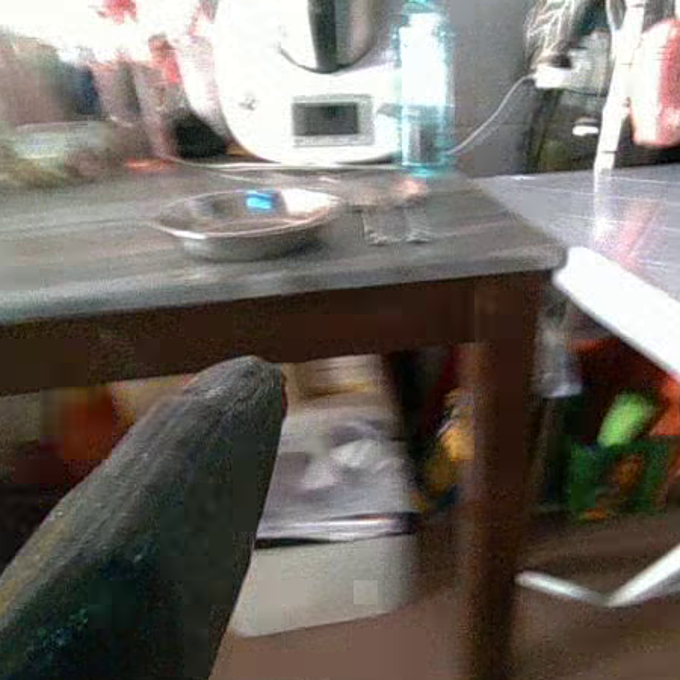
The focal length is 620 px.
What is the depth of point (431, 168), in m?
0.824
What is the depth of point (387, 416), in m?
1.094
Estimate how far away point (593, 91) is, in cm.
91.7
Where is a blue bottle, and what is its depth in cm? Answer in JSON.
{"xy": [423, 37], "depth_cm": 74.1}
